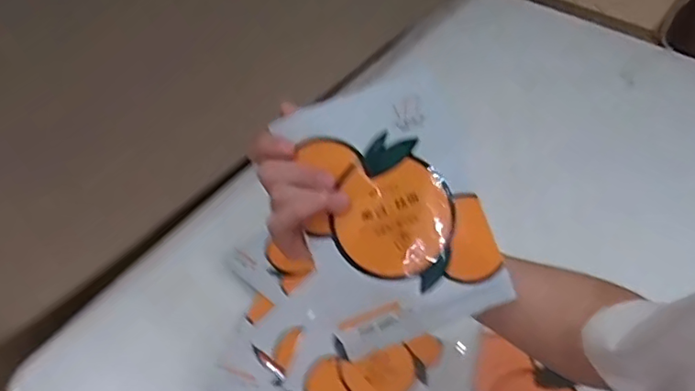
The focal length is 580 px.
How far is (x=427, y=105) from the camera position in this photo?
156.4 centimetres

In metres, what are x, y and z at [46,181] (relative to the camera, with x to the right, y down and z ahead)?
(-0.307, -0.014, 0.589)

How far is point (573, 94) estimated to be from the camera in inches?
52.64

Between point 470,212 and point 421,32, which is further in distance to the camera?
point 421,32

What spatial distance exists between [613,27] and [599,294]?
0.92 meters

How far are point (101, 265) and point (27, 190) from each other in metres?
0.10

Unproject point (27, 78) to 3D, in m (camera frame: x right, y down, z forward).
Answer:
(-0.318, -0.116, 0.575)

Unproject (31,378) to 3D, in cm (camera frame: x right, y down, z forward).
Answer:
(-35.6, 20.6, 65.2)

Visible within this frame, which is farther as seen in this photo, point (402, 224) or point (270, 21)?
point (270, 21)

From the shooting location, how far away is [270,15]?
1.19 m

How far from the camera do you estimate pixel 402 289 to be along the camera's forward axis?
0.41 m

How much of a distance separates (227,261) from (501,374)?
357 mm

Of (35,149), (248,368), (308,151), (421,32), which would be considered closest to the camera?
(308,151)

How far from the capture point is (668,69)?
43.68 inches

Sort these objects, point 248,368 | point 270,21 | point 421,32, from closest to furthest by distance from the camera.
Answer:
1. point 248,368
2. point 270,21
3. point 421,32

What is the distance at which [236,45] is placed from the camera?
3.952 ft

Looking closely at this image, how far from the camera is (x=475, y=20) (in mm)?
1374

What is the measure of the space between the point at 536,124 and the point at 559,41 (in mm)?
255

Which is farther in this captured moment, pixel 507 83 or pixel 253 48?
pixel 507 83

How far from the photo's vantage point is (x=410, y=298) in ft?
1.33

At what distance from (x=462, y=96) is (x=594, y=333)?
3.876 feet

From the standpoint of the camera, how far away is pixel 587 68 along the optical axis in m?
1.26

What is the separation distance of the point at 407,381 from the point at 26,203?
444mm
